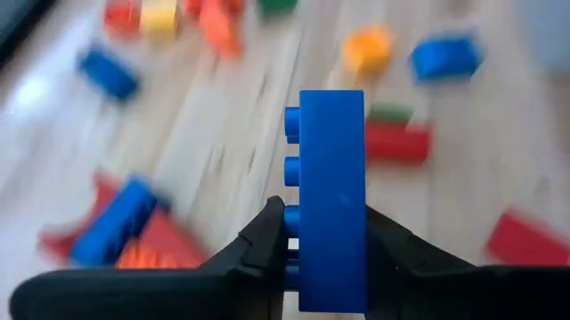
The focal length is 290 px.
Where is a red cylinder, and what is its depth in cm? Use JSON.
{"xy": [398, 143], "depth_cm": 20.5}
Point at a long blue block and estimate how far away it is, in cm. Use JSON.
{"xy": [119, 225], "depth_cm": 19.2}
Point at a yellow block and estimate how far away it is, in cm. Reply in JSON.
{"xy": [369, 44], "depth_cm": 25.5}
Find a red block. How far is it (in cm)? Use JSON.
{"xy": [525, 244], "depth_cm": 17.1}
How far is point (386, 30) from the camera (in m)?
0.287
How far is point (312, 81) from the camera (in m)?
0.269
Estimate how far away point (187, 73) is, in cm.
29.1
